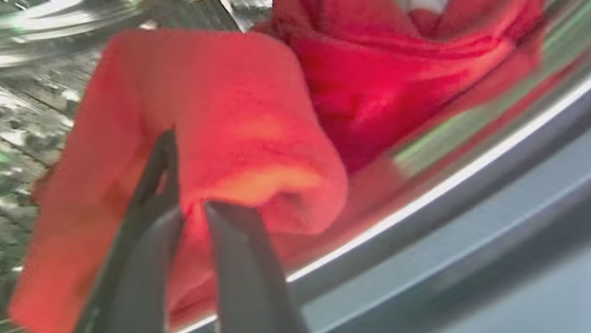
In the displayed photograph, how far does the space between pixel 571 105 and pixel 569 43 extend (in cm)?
2.5

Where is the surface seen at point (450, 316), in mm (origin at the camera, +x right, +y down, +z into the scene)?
(49, 49, 159)

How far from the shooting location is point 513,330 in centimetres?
15.0

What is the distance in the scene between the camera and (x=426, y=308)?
0.162 metres

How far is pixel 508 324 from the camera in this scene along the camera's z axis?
0.497 feet

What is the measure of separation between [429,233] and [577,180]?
49mm

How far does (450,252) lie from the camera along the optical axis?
0.168m

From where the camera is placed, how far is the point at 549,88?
167 mm

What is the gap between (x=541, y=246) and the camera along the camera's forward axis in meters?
0.156

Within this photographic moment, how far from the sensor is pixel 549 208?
158 mm

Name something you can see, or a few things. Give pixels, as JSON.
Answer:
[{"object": "red garment", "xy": [220, 110]}]

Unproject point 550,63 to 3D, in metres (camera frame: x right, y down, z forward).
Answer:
(0.092, -0.038, 0.170)

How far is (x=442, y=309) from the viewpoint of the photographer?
6.32 inches
